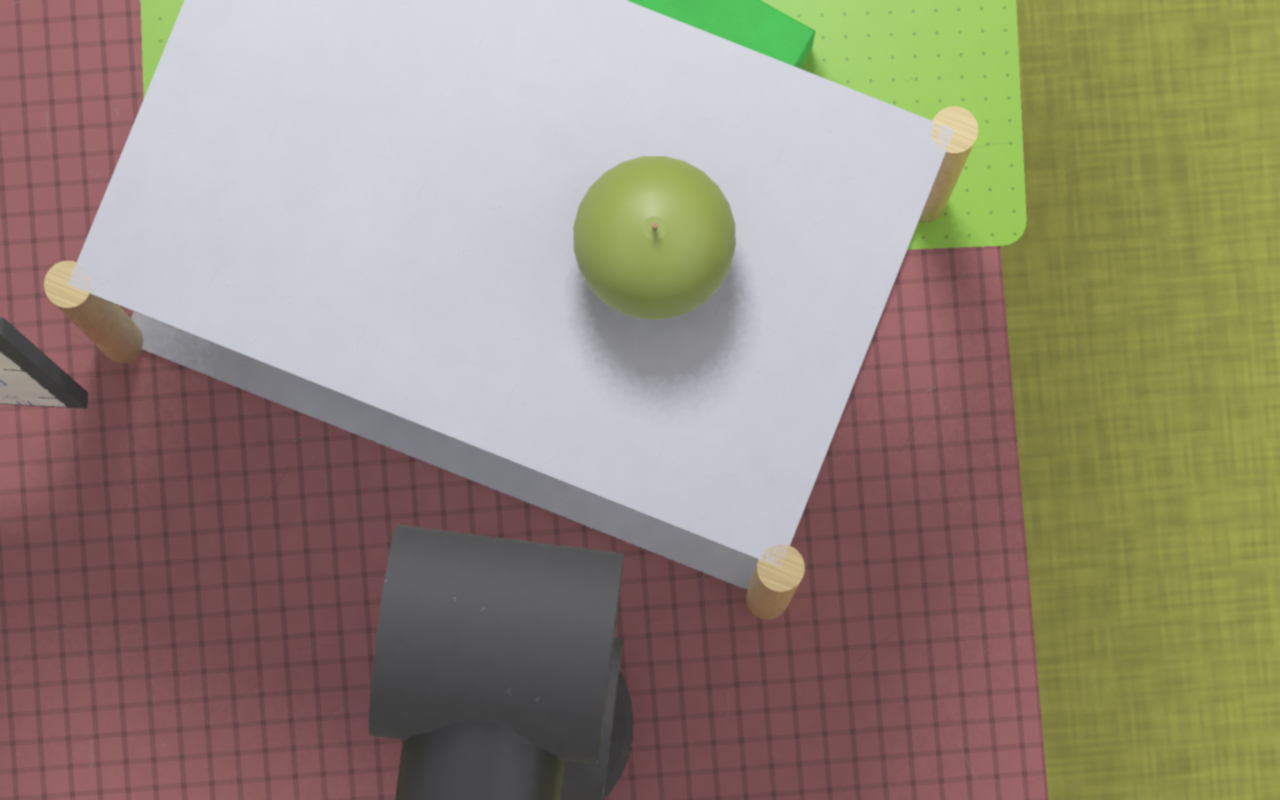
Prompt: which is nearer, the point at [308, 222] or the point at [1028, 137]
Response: the point at [308, 222]

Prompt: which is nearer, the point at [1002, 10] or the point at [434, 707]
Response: the point at [434, 707]

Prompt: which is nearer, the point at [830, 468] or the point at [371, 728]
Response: the point at [371, 728]

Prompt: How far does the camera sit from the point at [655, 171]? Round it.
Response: 7ft

